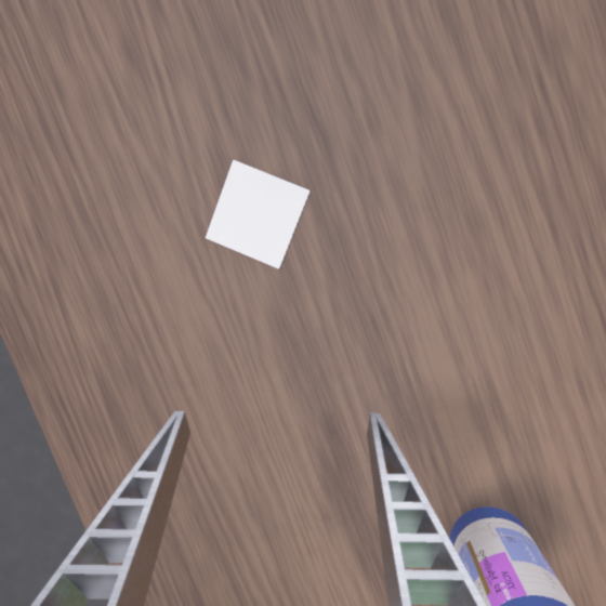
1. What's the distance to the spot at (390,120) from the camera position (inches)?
12
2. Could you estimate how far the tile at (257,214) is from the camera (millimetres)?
336
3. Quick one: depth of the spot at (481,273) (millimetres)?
322
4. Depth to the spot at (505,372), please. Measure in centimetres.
33
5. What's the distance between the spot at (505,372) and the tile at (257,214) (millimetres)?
258
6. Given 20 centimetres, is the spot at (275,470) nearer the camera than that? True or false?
false
